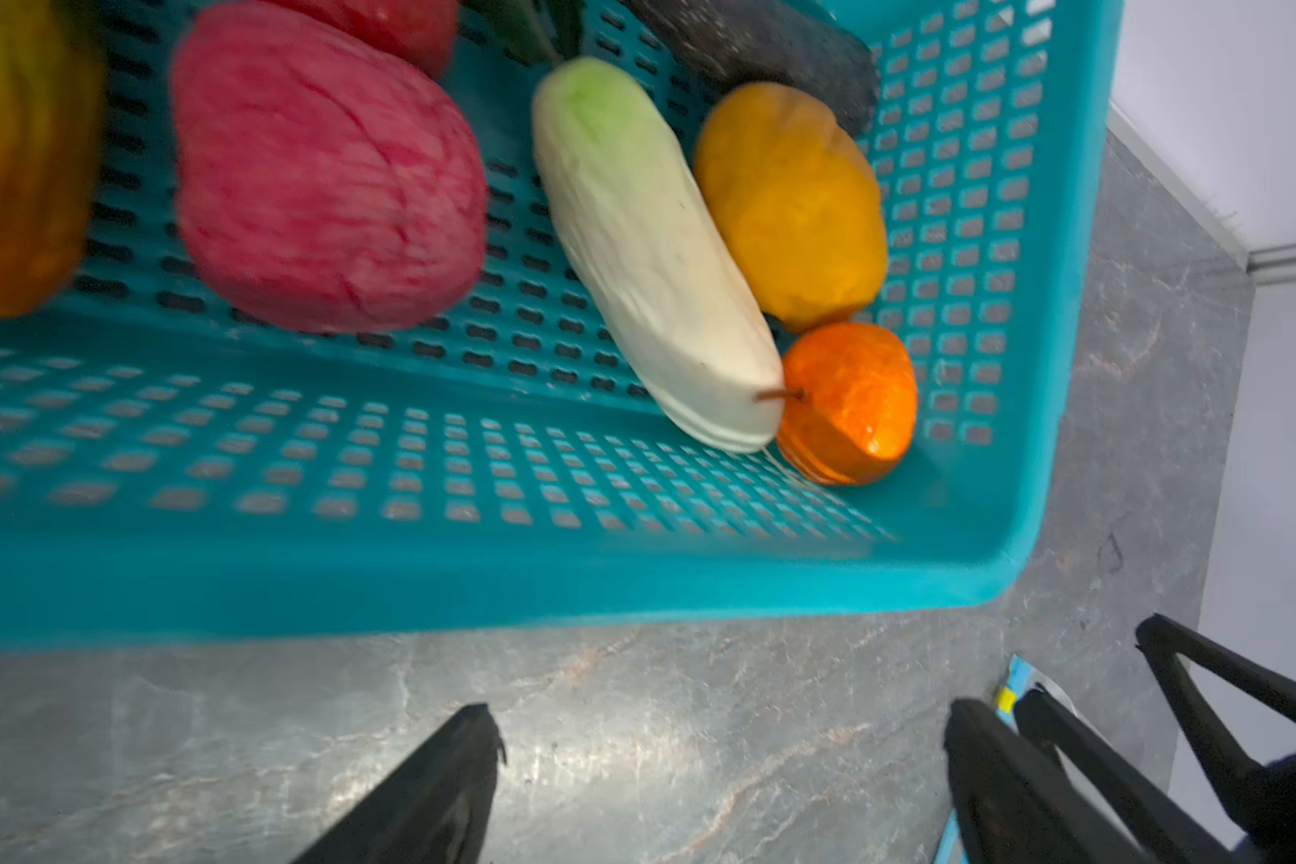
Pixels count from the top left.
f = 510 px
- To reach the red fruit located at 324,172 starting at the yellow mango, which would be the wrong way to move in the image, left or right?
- Right
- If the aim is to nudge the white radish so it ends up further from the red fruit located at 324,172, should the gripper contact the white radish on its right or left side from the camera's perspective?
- Left
